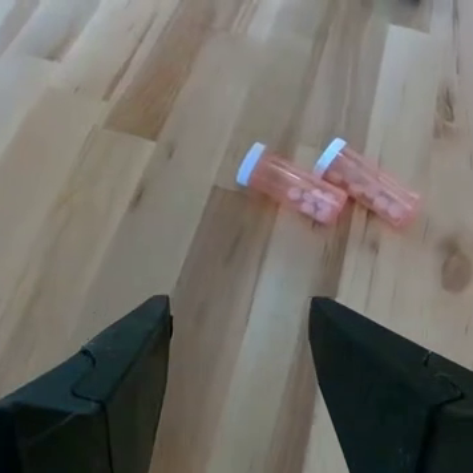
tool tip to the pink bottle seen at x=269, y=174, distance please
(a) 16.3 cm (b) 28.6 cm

(a)

